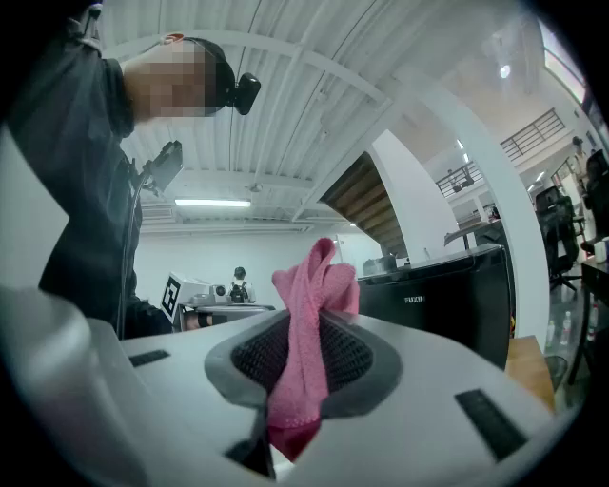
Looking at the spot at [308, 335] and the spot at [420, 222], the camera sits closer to the spot at [308, 335].
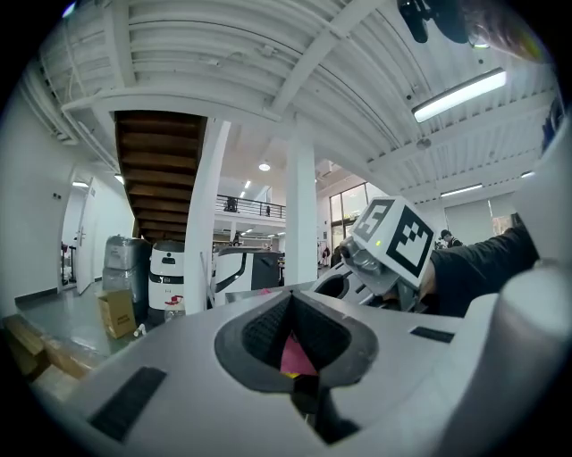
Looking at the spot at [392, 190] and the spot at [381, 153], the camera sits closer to the spot at [381, 153].
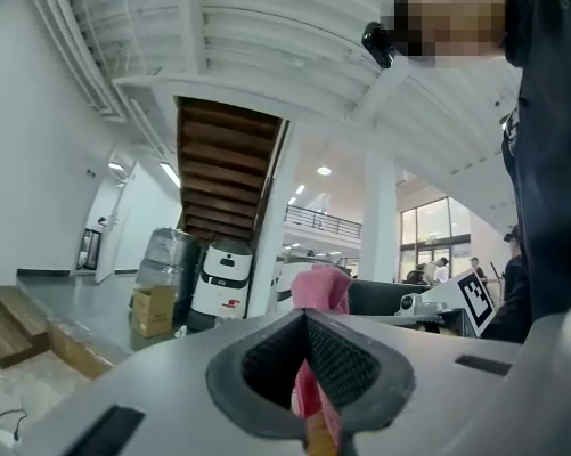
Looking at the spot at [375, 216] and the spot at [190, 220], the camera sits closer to the spot at [375, 216].
